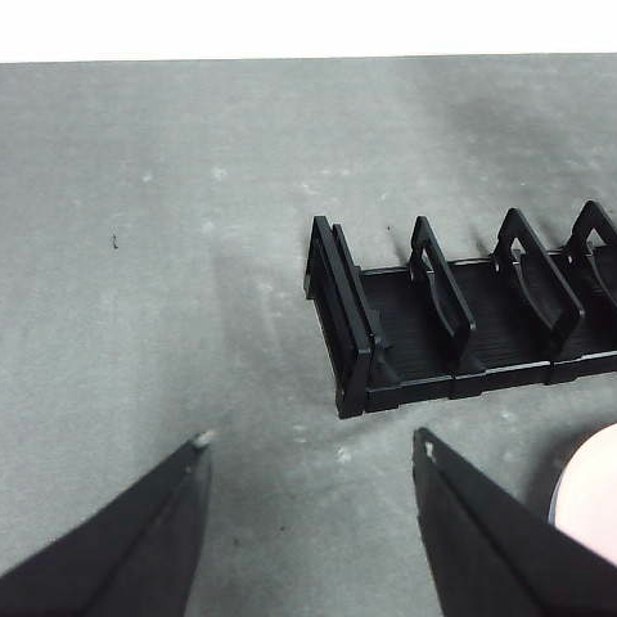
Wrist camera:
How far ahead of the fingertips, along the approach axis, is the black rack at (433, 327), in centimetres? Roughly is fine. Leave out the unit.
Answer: 31
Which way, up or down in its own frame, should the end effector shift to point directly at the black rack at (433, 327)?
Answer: down
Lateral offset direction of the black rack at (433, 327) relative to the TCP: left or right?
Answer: right
